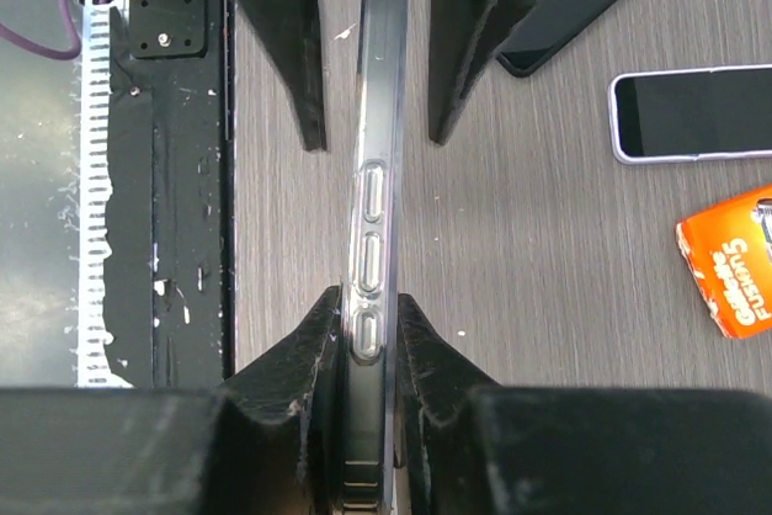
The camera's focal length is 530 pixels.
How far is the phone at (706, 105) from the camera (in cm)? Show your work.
Actual size ≈ 7.5 cm
Edges: (704, 69), (710, 158)
Apparent size = sqrt((710 - 704)^2 + (158 - 69)^2) = 89 px
Depth = focal length * actual size / apparent size = 530 * 7.5 / 89 = 44.7 cm
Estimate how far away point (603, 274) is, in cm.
43.7
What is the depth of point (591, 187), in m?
0.444
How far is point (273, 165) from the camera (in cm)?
46.4
